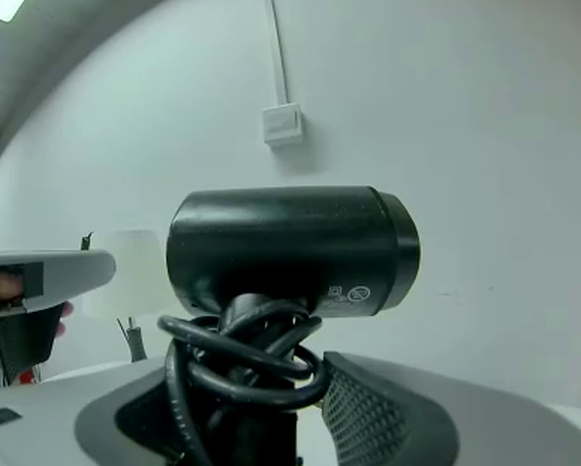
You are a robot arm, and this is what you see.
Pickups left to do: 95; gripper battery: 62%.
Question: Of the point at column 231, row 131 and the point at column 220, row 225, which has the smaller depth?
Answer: The point at column 220, row 225

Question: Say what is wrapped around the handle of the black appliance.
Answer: A black cord is wrapped around the handle.

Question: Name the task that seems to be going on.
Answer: Handling a hair dryer with a gripper.

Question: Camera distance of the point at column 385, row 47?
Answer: 17.6 inches

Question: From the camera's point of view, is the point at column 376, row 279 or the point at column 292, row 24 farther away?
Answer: The point at column 292, row 24

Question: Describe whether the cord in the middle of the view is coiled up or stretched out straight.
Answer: The cord is coiled up in loops.

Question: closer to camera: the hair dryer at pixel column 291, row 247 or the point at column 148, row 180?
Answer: The hair dryer at pixel column 291, row 247

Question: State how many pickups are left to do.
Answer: There are 95 pickups left to do.

